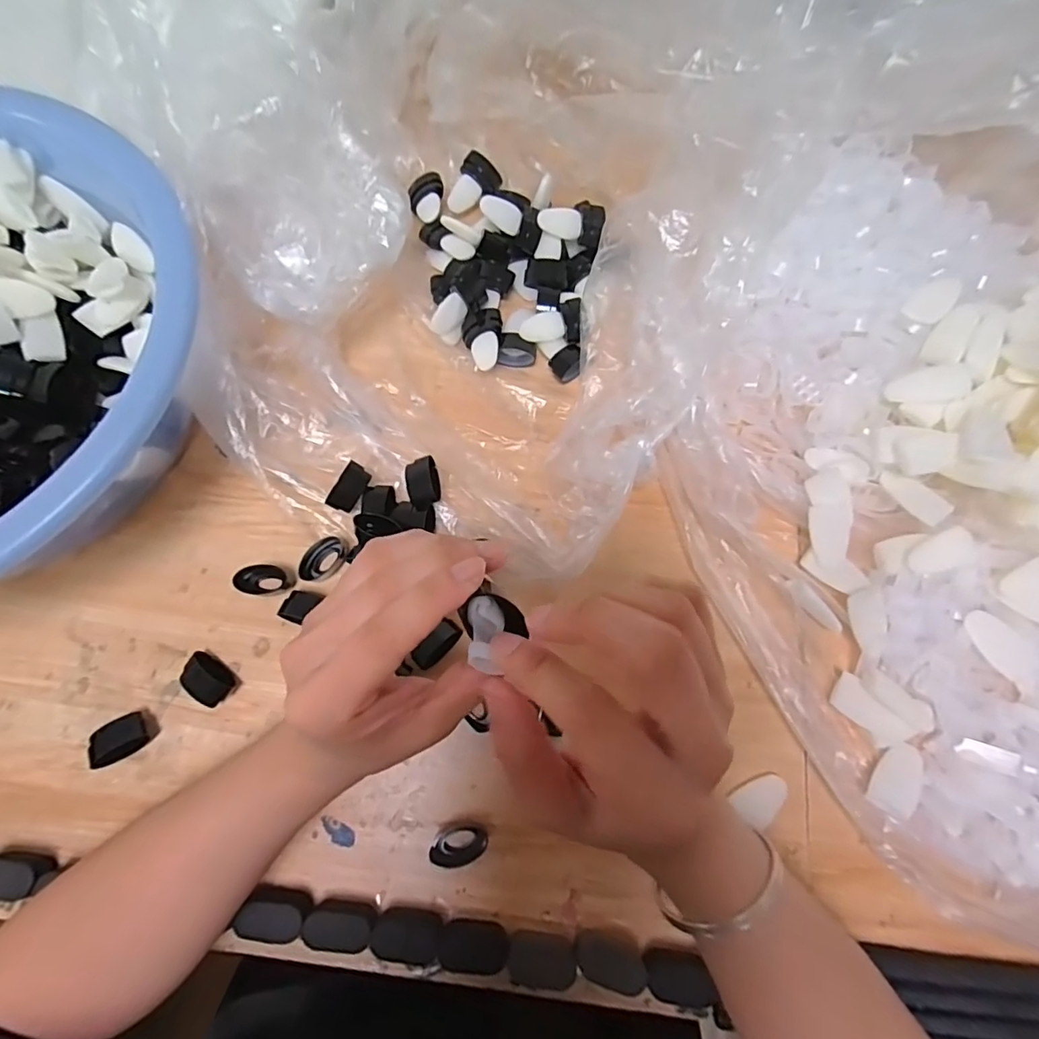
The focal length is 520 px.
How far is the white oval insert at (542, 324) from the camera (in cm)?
39.1
